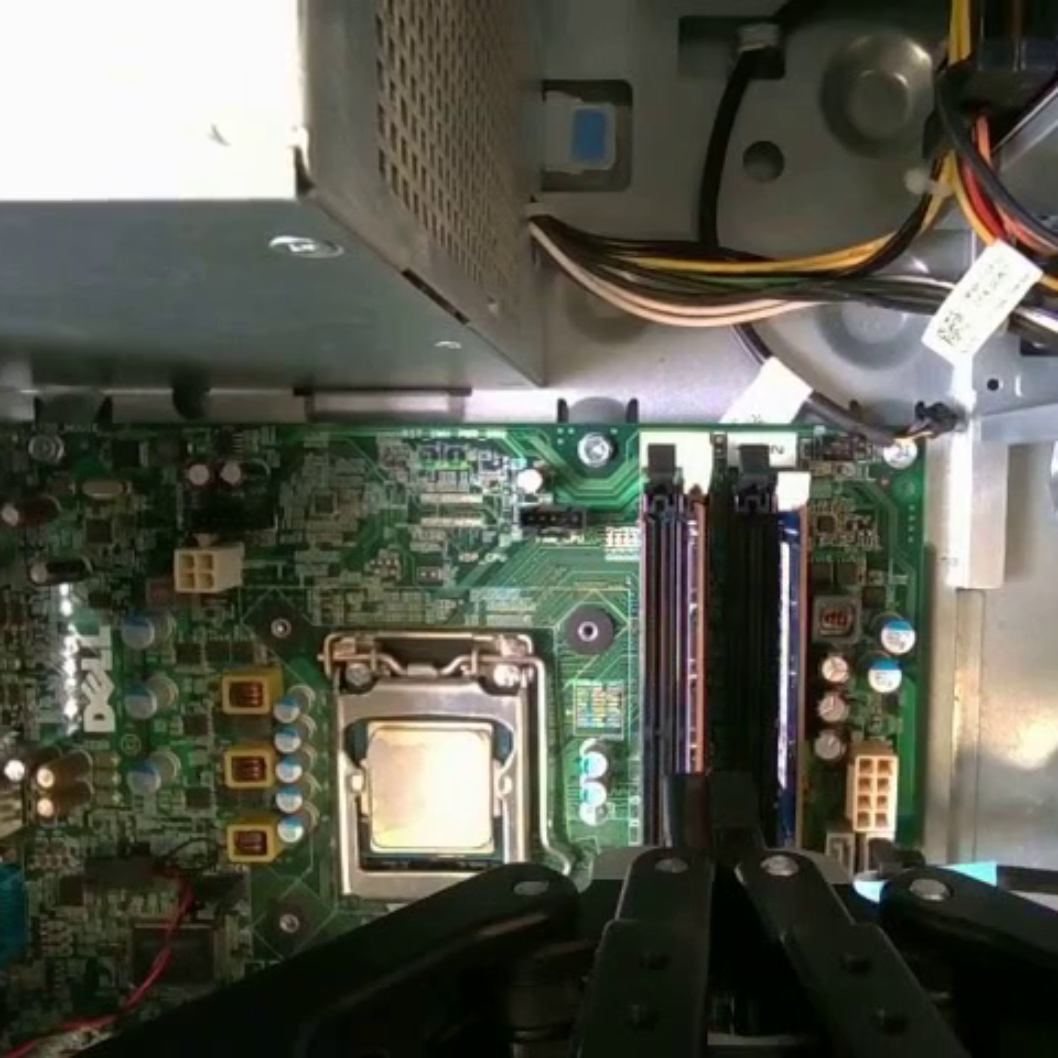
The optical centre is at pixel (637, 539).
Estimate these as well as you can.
In cm, what is the displacement from the camera's optical center to the square metal CPU socket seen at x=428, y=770? Use the axes x right, y up, z backward.
Answer:
(-5.0, -5.6, -20.9)
